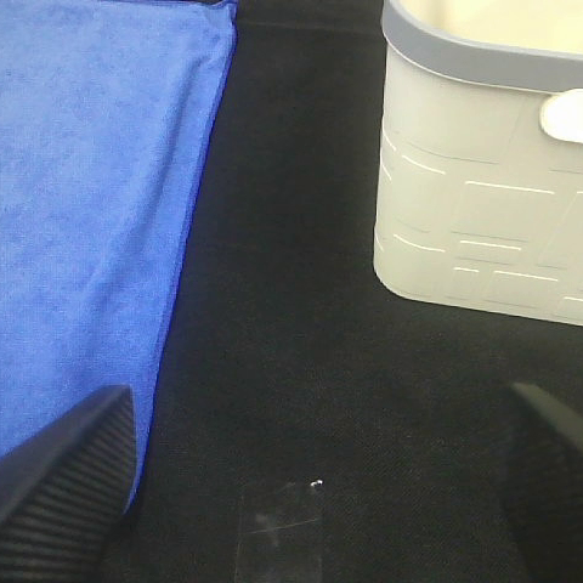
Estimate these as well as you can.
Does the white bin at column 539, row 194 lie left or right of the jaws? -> right
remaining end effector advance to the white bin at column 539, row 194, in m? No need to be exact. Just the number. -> 0.22
